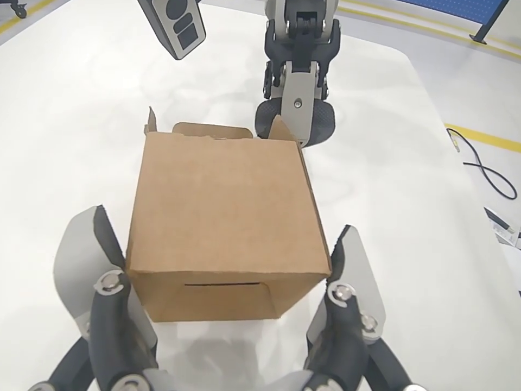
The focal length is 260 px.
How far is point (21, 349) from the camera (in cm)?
14.2
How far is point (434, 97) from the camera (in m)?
1.557
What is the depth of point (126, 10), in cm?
40.7
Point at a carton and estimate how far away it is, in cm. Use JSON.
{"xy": [223, 203], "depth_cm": 11.2}
